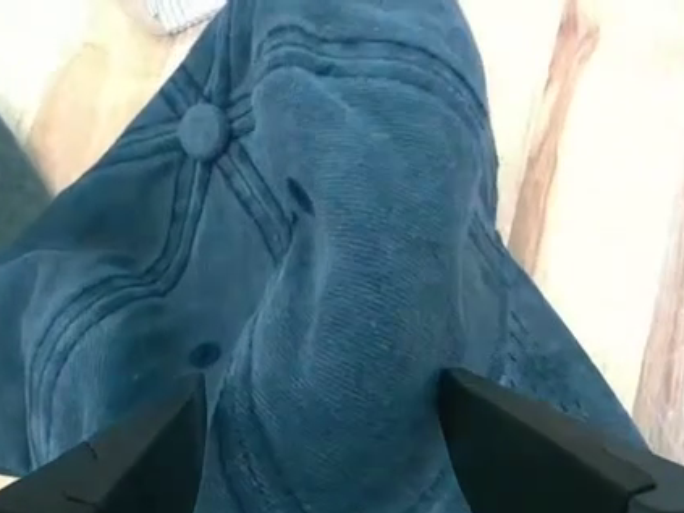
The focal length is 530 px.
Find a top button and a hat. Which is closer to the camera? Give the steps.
Top button: pixel (204, 131), depth ≈ 16.0 cm
Hat: pixel (298, 139), depth ≈ 10.8 cm
Compare the depths: 10.8 < 16.0
Answer: hat
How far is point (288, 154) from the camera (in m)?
0.111
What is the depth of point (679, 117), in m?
0.176
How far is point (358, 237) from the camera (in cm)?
9.9
